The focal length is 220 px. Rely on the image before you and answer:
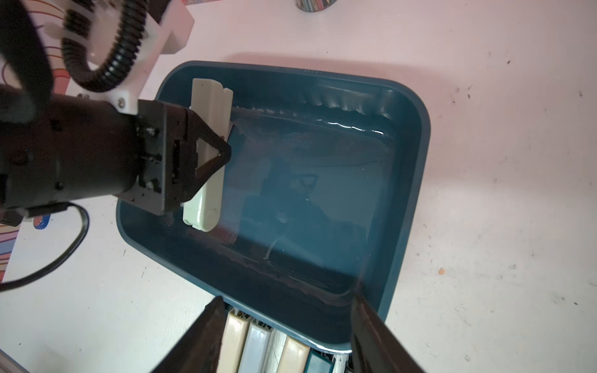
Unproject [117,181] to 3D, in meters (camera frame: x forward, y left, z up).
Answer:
(0.135, 0.117, 0.003)

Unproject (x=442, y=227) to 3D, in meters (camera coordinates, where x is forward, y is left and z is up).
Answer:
(0.245, -0.159, -0.043)

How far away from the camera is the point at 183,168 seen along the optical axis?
0.499 ft

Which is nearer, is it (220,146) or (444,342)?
(220,146)

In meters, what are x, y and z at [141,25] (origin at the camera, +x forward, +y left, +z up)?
(0.108, 0.081, 0.077)

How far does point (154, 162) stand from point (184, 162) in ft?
0.064

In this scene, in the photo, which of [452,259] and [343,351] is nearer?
[343,351]

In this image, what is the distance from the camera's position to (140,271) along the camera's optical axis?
1.112 feet

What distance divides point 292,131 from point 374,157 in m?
0.118

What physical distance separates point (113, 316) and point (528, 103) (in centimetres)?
62.5

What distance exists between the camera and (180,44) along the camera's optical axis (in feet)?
0.517

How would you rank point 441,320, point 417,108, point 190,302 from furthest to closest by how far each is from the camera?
point 190,302 → point 441,320 → point 417,108

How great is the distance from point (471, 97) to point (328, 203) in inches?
8.11

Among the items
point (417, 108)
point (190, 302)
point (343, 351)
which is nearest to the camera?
point (343, 351)

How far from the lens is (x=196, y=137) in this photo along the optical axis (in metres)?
0.161

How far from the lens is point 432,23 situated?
0.290 m

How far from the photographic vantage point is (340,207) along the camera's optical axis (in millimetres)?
276

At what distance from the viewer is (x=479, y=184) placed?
24.4cm

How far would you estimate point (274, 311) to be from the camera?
8.31 inches

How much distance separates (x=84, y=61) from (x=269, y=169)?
0.213m

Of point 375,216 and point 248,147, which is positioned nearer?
point 375,216

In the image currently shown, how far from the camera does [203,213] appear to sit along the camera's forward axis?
0.708ft

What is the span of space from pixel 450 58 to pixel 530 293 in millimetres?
255
